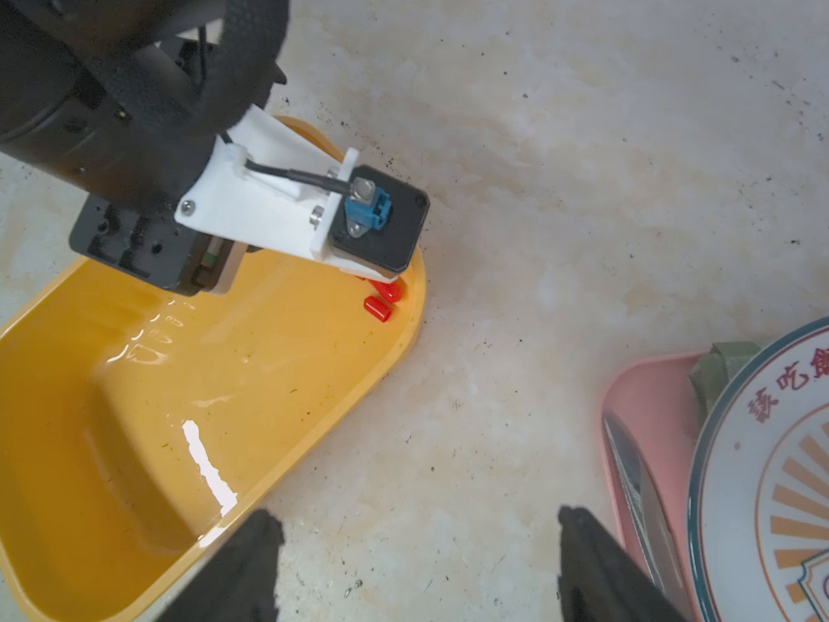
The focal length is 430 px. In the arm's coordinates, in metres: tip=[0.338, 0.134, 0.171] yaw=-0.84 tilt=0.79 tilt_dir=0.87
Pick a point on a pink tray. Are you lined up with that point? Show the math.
Pink tray: at (647, 397)
Going straight down, the gripper lands at: (464, 458)
Error right in the picture ≈ 0.101 m
Error up in the picture ≈ 0.030 m
Picture right, in the arm's axes = (cos(yaw), sin(yaw)) = (cos(-0.84), sin(-0.84)) = (0.667, -0.745)
Picture up, in the arm's axes = (-sin(yaw), cos(yaw)) = (0.745, 0.667)
Move = error right × picture right + error up × picture up = 0.101 × (0.667, -0.745) + 0.030 × (0.745, 0.667) = (0.090, -0.055) m
New position = tip + move = (0.338, 0.134) + (0.090, -0.055) = (0.428, 0.079) m
Distance to move = √(0.090² + (-0.055)²) = 0.105 m
Lined up (within 0.02 m)? 0.105 ≥ 0.02, so no
